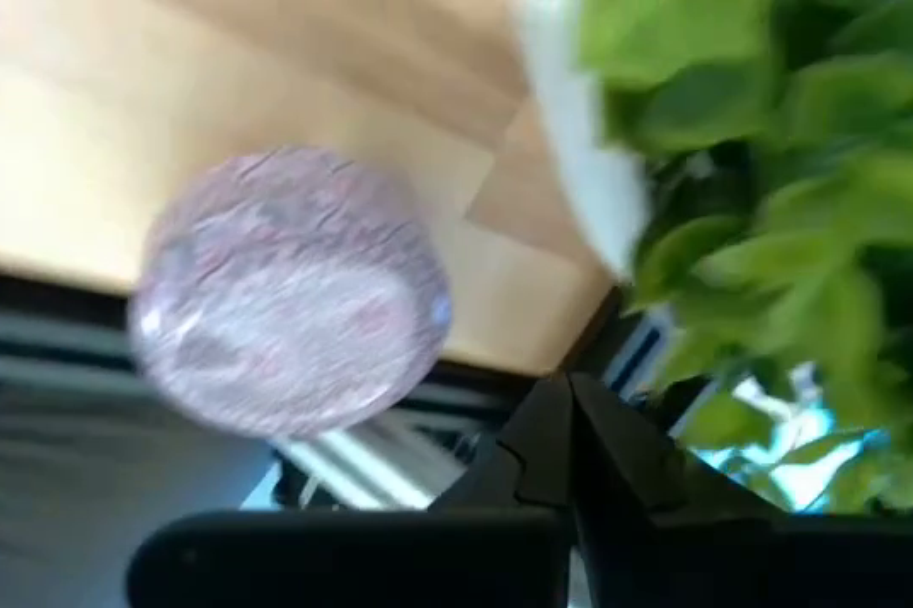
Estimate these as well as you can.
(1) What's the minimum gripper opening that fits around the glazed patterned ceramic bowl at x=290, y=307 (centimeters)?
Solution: 5.8 cm.
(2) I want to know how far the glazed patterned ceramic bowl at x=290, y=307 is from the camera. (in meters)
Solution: 0.110 m.
